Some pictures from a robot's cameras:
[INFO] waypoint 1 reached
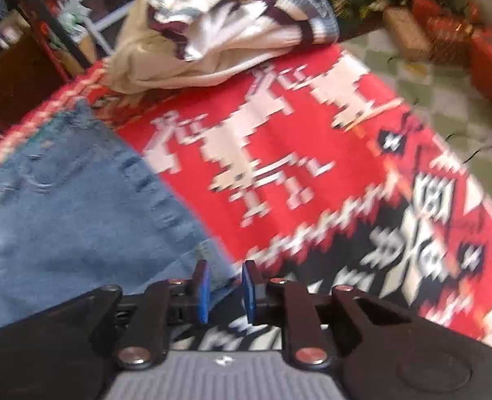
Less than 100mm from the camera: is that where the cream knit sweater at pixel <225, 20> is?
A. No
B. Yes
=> A
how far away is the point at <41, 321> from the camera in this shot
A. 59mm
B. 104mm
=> A
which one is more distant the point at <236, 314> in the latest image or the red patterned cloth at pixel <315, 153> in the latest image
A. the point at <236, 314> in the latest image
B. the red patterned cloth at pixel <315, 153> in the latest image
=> B
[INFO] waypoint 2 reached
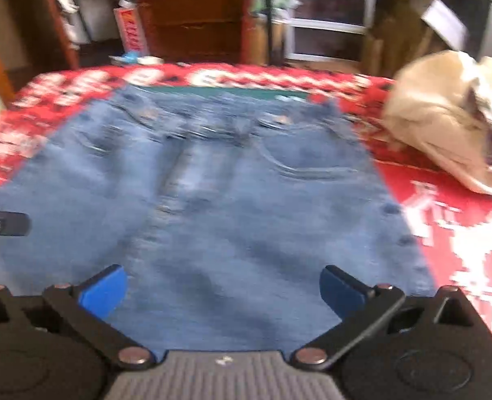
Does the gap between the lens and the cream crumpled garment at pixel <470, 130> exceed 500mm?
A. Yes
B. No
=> B
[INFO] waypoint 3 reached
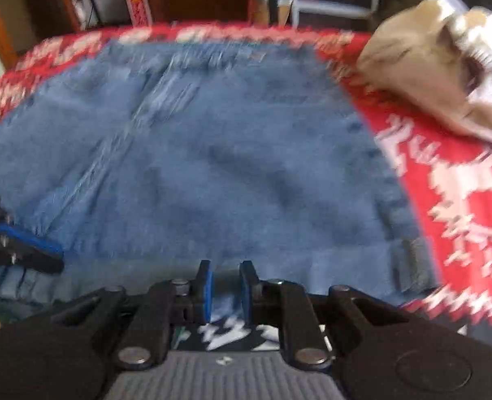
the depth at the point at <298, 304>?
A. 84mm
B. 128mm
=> A
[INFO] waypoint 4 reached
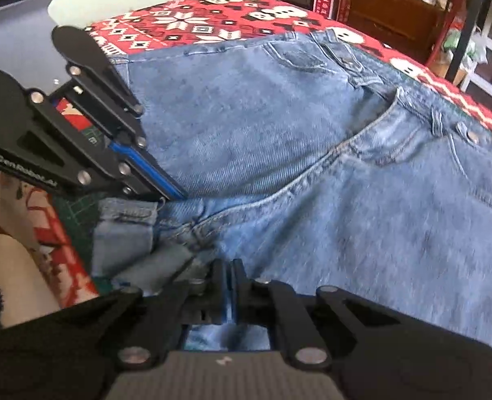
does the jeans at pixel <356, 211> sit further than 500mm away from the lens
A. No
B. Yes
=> A
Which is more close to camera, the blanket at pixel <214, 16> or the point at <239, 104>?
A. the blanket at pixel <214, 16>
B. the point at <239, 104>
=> B
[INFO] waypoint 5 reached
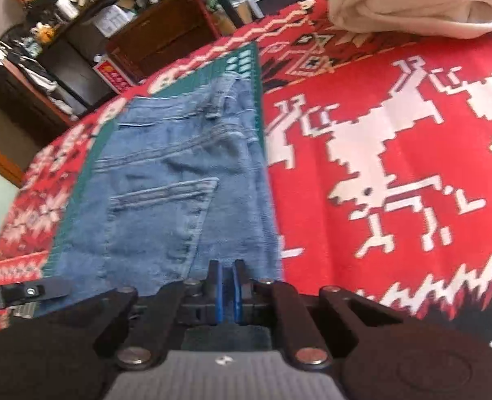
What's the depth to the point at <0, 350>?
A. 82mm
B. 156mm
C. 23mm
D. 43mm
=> D
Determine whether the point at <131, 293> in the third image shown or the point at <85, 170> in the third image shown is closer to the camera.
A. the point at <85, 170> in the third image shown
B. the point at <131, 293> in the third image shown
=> B
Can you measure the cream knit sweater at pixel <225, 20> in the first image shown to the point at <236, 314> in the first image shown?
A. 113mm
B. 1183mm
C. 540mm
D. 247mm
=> D
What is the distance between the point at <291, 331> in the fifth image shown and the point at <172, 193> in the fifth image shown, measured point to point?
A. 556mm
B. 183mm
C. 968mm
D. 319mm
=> B
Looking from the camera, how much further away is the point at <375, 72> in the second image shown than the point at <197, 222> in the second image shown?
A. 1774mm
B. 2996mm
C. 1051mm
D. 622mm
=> C
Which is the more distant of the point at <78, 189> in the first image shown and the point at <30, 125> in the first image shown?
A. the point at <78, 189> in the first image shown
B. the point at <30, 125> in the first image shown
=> B
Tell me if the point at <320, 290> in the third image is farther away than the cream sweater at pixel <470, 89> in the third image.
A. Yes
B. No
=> B
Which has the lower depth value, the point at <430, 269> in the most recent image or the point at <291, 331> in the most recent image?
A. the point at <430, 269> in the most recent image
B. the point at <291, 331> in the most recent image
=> B
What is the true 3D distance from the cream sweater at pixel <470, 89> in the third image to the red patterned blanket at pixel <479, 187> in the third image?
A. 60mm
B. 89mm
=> B
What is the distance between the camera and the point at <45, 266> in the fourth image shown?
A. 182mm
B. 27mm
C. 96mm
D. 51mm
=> A
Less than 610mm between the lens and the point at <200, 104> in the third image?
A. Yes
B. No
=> A
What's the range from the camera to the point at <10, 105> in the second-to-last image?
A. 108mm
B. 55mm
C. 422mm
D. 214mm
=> A
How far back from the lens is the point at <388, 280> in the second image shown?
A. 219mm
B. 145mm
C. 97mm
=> A
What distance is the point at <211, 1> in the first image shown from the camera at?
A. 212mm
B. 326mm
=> A
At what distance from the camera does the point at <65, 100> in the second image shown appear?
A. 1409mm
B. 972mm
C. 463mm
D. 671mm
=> C
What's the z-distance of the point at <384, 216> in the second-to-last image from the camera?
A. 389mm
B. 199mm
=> B
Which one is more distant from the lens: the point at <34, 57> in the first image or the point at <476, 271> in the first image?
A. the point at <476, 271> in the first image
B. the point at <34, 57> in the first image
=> B
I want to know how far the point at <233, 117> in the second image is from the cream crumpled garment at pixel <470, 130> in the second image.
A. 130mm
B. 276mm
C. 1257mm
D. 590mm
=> B
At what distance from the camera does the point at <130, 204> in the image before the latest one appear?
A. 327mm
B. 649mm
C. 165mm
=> C
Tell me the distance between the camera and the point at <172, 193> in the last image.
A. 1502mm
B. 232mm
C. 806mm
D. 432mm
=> B
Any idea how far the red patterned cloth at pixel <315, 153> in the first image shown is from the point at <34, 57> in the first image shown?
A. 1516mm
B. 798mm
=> A
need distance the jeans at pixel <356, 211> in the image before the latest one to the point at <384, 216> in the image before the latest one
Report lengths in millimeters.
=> 23mm
